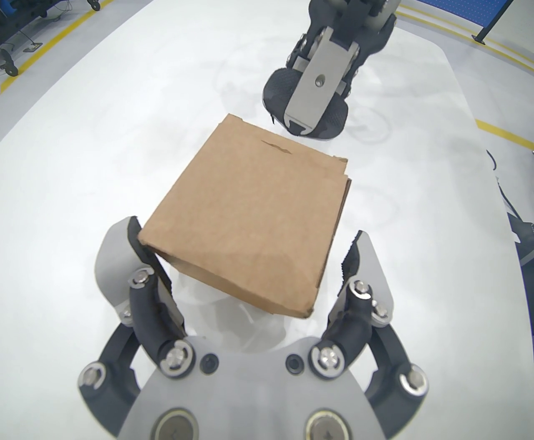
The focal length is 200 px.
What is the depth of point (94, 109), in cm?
21.5
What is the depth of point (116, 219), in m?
0.169
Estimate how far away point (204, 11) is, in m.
0.328
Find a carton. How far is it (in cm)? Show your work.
Pixel: (250, 213)
Endpoints: (174, 184), (330, 245)
Size in pixels = √((330 − 174)² + (245 − 184)²) = 168 px
Physical size ≈ 8.2 cm
Distance = focal length × physical size ÷ size in pixels = 200 × 8.2 ÷ 168 = 9.8 cm
